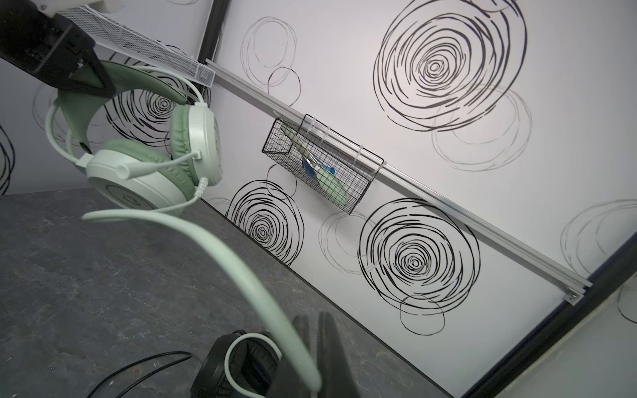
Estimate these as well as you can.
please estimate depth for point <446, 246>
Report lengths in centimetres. It's roughly 60.6 cm from the lens.
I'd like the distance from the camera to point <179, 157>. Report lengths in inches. 9.7 in or so.
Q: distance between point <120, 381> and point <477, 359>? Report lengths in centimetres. It's about 80.5 cm.
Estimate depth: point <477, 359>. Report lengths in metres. 0.609 m or so.
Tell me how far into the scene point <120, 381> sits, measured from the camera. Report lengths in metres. It's 0.326 m away.
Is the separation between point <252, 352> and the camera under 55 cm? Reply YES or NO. YES
